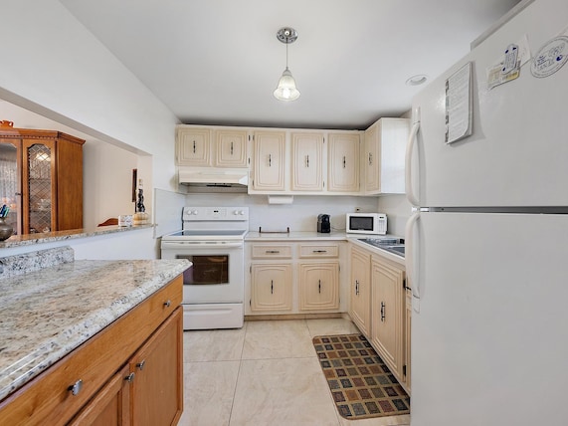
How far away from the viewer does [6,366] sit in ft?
1.39

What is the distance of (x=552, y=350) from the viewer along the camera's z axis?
0.57 m

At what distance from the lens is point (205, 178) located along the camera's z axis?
102 inches

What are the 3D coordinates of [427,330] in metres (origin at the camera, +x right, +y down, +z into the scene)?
(0.64, 0.53, 1.04)

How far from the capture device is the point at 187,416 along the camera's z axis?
4.56 ft

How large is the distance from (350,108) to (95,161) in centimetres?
312

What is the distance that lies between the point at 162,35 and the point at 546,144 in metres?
1.88

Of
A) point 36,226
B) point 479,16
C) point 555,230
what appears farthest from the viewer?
point 36,226

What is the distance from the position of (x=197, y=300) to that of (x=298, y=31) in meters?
2.39

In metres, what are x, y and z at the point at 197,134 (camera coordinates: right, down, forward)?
(-1.02, -0.92, 2.75)

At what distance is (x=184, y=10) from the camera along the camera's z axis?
1252mm

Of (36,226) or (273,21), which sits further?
(36,226)

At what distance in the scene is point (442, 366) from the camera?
95cm

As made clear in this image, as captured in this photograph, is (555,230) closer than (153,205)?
Yes

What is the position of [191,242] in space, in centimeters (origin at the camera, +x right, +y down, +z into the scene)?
(-93, 30, 236)

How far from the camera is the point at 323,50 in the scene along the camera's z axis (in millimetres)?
1532

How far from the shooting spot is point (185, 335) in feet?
7.44

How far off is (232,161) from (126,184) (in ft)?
4.55

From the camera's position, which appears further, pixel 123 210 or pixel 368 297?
pixel 123 210

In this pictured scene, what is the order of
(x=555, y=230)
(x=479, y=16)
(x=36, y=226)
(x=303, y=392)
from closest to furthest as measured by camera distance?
(x=555, y=230) < (x=479, y=16) < (x=303, y=392) < (x=36, y=226)

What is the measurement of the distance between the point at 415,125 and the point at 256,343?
209cm

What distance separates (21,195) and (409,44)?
3.85 meters

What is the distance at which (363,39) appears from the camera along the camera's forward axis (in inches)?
56.5
